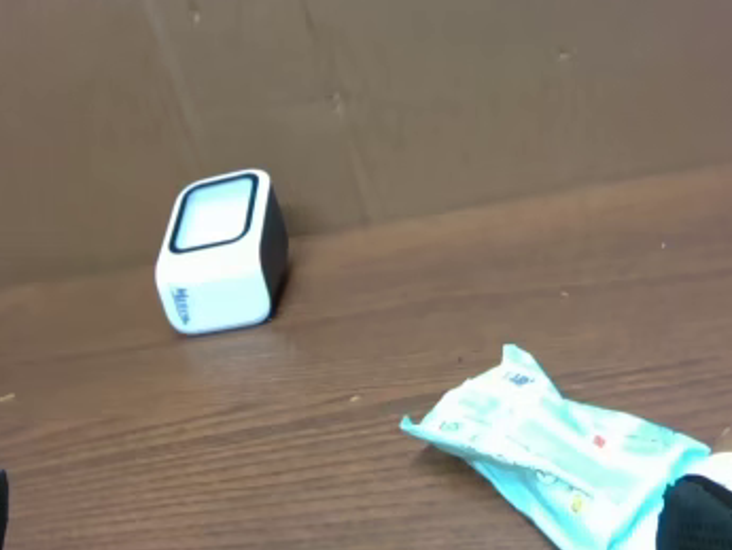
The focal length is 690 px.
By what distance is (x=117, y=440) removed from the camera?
1.483 feet

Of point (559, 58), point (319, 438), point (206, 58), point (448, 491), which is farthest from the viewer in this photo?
point (206, 58)

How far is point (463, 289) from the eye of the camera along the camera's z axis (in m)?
0.51

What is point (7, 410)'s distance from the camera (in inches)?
20.55

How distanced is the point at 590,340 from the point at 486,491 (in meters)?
0.13

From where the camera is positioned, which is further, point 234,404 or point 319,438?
point 234,404

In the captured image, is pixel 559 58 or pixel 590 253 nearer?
pixel 590 253

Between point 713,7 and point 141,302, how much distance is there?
536 millimetres

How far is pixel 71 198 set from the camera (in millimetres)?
722

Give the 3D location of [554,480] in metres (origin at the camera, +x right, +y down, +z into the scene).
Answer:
(0.080, 0.087, 0.298)

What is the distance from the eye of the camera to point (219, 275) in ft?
1.70

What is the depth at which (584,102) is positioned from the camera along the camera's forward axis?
1.871 ft

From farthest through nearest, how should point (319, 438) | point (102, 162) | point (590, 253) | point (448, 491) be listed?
point (102, 162) → point (590, 253) → point (319, 438) → point (448, 491)

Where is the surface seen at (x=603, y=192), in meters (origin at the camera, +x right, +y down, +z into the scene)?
(0.199, -0.070, 0.585)

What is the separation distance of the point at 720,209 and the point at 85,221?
60.7 centimetres

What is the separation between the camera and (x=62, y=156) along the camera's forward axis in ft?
2.29

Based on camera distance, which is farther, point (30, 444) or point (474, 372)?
point (30, 444)

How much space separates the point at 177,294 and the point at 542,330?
27.5cm

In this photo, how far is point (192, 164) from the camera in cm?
67.1

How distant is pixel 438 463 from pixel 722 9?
1.331 ft

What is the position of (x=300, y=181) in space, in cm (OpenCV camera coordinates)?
(-6.4, -9.0, 65.7)

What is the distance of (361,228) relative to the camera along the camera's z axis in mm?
653

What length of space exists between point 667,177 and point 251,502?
42.4cm
